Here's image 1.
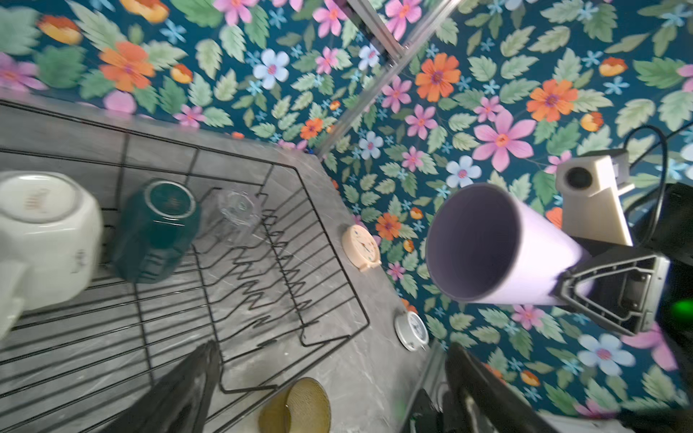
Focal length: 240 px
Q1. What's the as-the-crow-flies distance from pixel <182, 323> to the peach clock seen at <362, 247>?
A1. 477 millimeters

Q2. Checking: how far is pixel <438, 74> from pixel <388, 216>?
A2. 424 millimeters

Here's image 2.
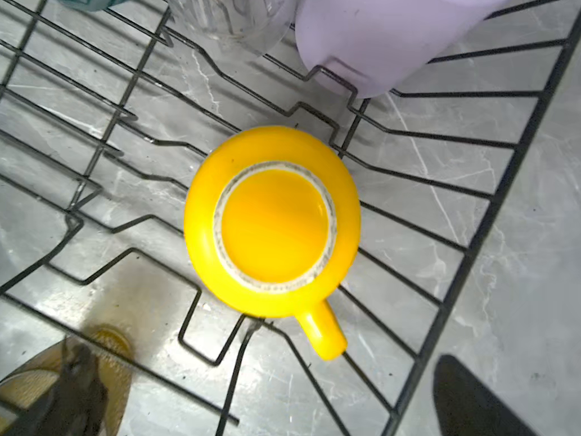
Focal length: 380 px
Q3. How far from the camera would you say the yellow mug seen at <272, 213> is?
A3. 157 millimeters

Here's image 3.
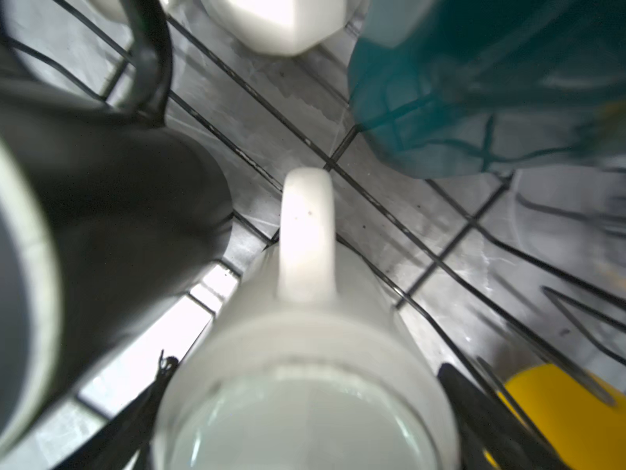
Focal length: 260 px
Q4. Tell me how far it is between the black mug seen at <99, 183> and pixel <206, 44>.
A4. 124 millimeters

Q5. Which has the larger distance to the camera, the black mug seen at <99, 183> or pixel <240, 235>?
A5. pixel <240, 235>

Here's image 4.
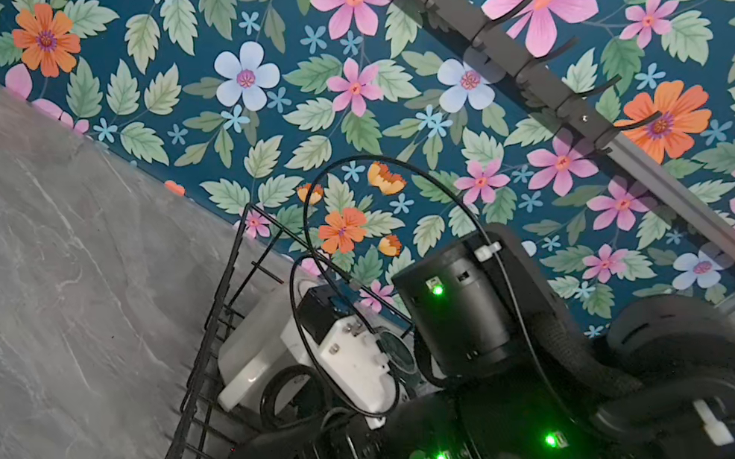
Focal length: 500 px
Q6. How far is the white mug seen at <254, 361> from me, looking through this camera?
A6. 425 millimeters

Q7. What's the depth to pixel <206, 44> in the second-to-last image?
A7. 141 millimeters

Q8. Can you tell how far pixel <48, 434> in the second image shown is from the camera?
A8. 70 millimeters

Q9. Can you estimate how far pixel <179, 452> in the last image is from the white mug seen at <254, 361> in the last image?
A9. 149 millimeters

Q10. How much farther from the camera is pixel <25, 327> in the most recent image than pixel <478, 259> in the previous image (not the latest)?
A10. 203 millimeters

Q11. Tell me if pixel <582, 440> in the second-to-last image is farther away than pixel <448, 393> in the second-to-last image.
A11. yep

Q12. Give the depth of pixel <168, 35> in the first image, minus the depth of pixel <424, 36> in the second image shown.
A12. 256 millimeters

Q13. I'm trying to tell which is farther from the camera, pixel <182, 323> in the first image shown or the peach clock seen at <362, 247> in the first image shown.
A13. the peach clock seen at <362, 247> in the first image shown

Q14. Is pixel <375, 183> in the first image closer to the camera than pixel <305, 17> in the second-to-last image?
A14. nope

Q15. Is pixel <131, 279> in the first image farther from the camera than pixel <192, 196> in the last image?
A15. nope

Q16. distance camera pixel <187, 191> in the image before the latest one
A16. 94 millimeters

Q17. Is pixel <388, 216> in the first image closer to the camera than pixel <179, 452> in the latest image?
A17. nope

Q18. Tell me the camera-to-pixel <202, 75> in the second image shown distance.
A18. 262 millimeters

